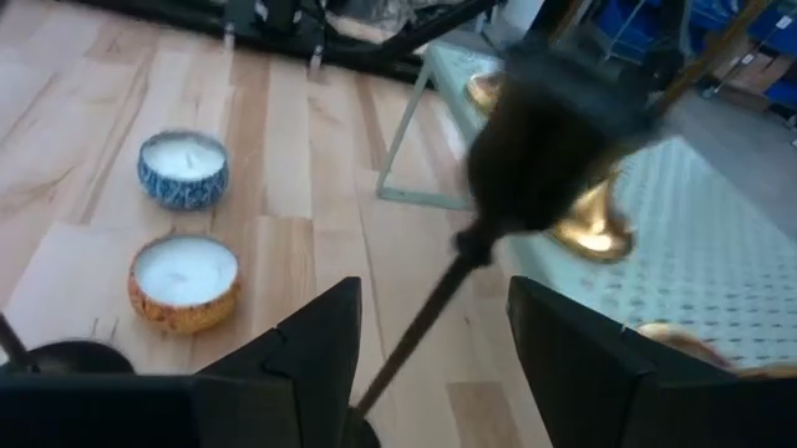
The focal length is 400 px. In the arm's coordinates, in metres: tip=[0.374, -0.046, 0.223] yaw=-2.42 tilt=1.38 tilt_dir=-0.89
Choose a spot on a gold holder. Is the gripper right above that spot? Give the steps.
Gold holder: at (593, 230)
Where the gripper would land: (438, 297)
Gap right in the image ≈ 0.082 m
Gap up in the image ≈ 0.075 m
Image right, in the arm's axes = (cos(yaw), sin(yaw)) = (cos(-2.42), sin(-2.42)) = (-0.751, -0.661)
Image up, in the arm's axes = (-sin(yaw), cos(yaw)) = (0.661, -0.751)
Move = gap right × image right + gap up × image up = 0.082 × (-0.751, -0.661) + 0.075 × (0.661, -0.751) = (-0.012, -0.111) m
Goal = tip + move = (0.374, -0.046) + (-0.012, -0.111) = (0.362, -0.157) m
Distance to move = √((-0.012)² + (-0.111)²) = 0.112 m
Lined up (within 0.02 m)? 0.112 ≥ 0.02, so no
